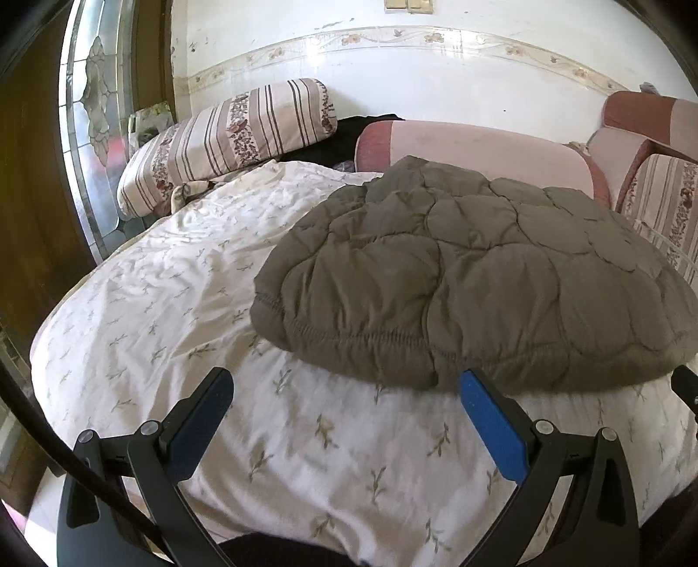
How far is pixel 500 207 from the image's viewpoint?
0.232 meters

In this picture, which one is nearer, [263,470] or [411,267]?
[263,470]

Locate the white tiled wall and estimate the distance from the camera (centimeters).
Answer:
(436,87), 70.3 centimeters

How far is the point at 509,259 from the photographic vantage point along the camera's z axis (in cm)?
17.5

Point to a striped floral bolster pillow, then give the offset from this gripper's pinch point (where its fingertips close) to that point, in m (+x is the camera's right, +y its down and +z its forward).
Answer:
[227, 140], offset (-0.339, -0.464, 0.487)

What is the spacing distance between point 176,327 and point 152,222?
2.455ft

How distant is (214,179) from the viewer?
2.218ft

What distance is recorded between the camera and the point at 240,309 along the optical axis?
26.8 cm

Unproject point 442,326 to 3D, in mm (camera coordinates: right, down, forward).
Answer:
(57, 21, 156)

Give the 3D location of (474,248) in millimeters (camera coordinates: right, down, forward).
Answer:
(100, -34, 194)

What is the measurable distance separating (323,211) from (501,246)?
18.0cm

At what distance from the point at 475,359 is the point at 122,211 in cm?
104.1

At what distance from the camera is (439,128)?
0.619m

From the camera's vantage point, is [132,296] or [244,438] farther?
[132,296]

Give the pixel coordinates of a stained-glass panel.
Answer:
(94, 127)

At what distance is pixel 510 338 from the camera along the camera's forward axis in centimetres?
14.0

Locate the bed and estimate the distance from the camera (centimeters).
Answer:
(175, 305), 28.1 centimeters

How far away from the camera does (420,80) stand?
2.298ft

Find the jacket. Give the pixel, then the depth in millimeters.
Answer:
(471, 284), 165 millimeters

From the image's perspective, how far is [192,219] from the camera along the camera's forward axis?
0.566 m

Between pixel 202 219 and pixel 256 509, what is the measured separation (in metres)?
0.608

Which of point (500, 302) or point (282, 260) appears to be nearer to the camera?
point (500, 302)
